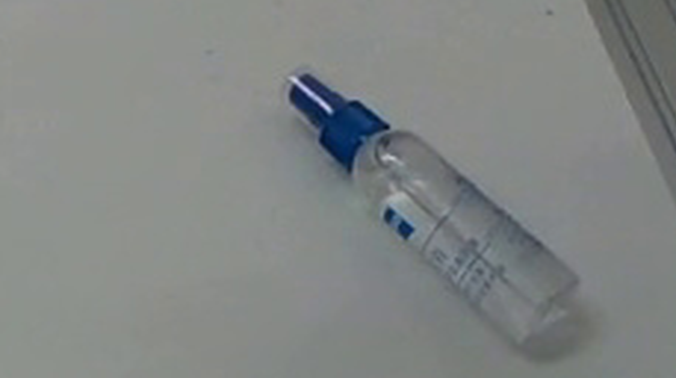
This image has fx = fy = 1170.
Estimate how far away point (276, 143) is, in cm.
44.4
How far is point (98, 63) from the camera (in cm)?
45.2
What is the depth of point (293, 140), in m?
0.446
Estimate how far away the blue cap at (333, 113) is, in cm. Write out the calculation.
Actual span ~ 3.7 cm
Opposite edges: (294, 74), (361, 141)
Apparent span = sqrt((361 - 294)**2 + (141 - 74)**2) = 95 px
Distance = focal length * actual span / apparent span = 1170 * 3.7 / 95 = 45.6 cm
